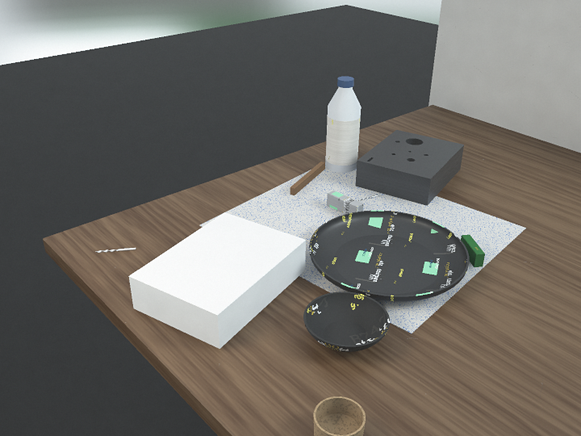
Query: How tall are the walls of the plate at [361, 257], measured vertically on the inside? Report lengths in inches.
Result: About 0.9 inches.
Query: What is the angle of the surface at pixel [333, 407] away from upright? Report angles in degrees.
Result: About 2 degrees.
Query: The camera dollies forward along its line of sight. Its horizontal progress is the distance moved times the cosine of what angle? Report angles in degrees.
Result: About 30 degrees.
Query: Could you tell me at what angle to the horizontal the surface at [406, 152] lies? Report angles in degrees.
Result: About 0 degrees.
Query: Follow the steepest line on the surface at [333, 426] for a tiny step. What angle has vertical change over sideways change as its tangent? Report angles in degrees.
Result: About 0 degrees.
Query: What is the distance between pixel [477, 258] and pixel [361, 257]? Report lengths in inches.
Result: About 6.6 inches.
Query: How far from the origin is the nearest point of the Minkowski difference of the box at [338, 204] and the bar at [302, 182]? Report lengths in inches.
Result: About 2.7 inches.
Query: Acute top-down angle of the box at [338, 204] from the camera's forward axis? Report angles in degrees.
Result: About 45 degrees.
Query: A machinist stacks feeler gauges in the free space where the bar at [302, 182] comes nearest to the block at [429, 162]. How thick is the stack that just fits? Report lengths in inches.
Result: About 3.2 inches.
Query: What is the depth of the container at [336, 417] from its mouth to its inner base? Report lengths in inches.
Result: About 0.9 inches.
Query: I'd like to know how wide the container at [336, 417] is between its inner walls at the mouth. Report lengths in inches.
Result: About 1.9 inches.
